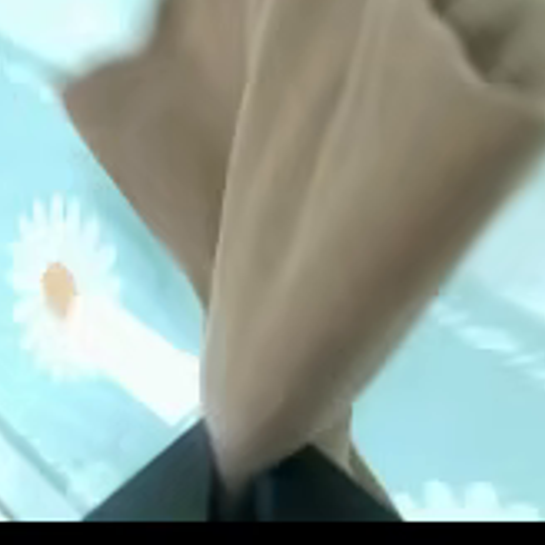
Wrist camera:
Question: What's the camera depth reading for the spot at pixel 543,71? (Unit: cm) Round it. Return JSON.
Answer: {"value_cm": 29}

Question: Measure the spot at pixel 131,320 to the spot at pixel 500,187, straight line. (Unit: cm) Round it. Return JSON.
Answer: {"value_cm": 24}

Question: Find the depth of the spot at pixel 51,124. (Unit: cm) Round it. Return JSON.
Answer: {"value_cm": 47}

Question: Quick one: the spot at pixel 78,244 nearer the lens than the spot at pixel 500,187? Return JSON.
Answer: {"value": false}

